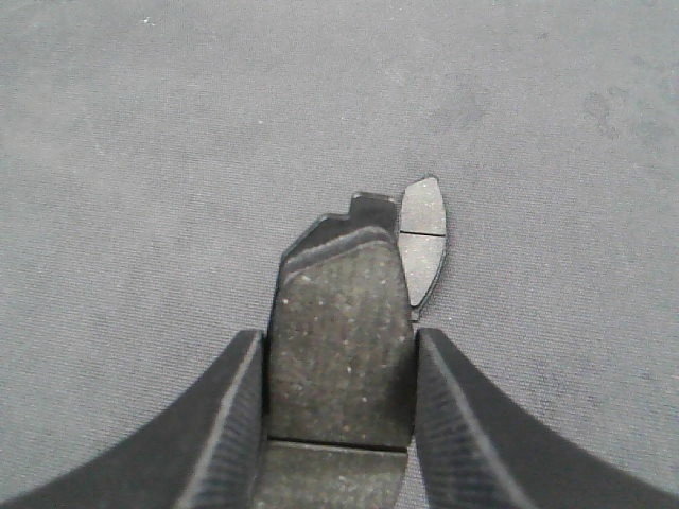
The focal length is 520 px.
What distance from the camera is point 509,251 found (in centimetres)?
37.4

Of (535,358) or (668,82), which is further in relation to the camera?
(668,82)

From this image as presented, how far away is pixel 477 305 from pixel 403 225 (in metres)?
0.08

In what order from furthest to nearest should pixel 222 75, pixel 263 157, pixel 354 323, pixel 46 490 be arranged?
pixel 222 75
pixel 263 157
pixel 354 323
pixel 46 490

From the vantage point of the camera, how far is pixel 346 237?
12.1 centimetres

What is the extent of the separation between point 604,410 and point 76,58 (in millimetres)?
528

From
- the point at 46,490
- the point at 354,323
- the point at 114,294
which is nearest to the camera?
the point at 46,490

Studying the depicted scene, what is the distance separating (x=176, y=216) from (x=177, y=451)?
36.4 centimetres

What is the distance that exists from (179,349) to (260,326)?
59 millimetres

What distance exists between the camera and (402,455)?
12.1cm

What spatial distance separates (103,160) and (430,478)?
0.42 metres

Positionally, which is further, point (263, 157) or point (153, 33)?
point (153, 33)

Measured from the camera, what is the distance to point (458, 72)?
17.68 inches

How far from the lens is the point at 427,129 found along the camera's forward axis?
427mm

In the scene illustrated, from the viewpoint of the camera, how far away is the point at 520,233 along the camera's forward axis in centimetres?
37.9

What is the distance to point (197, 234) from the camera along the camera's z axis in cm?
40.7

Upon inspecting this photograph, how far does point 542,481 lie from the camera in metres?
0.06

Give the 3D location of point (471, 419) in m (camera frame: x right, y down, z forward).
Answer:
(0.020, 0.028, 0.080)

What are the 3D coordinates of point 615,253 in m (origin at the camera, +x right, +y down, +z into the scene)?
(0.193, 0.012, 0.365)

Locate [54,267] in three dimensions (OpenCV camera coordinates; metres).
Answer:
(-0.218, 0.024, 0.408)

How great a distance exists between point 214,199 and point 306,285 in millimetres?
318

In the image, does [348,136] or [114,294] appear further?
[348,136]

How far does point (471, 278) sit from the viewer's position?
369mm
